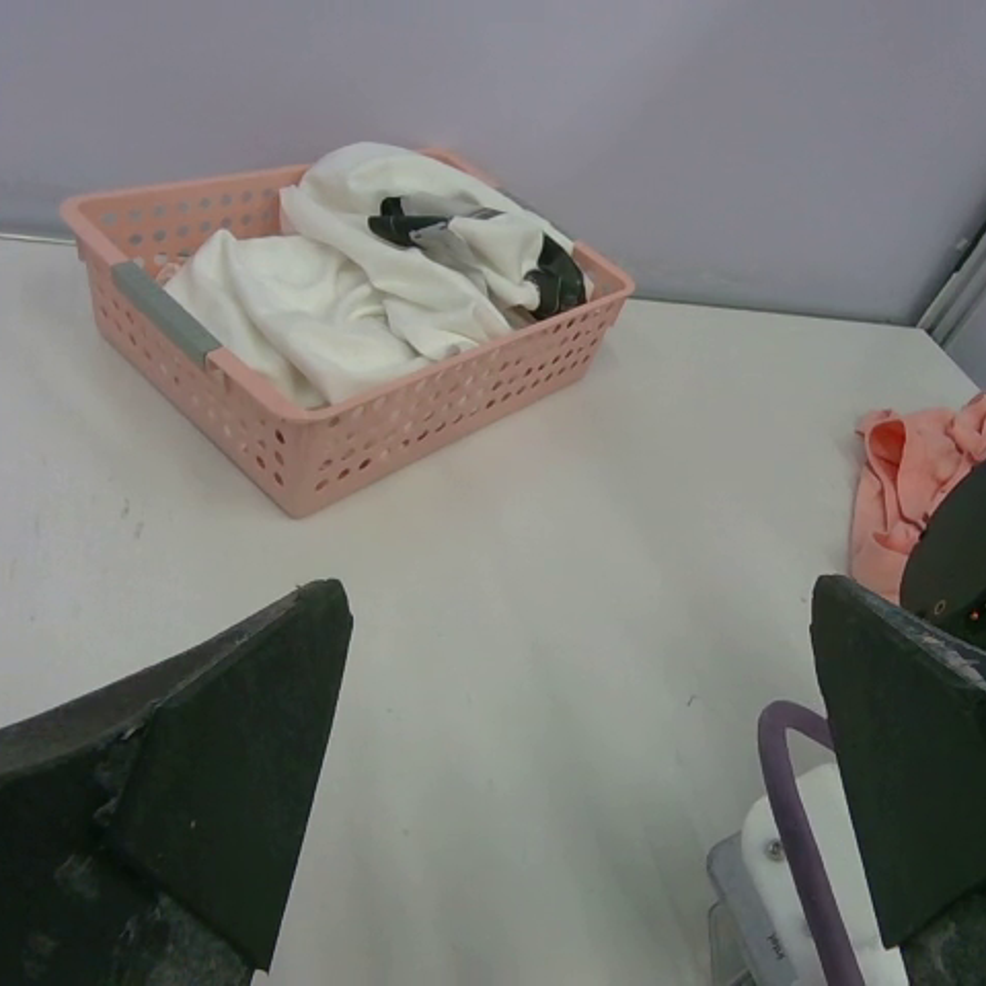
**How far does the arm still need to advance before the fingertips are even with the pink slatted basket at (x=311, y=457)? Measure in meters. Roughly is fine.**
0.19 meters.

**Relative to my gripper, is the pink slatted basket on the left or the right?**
Left.

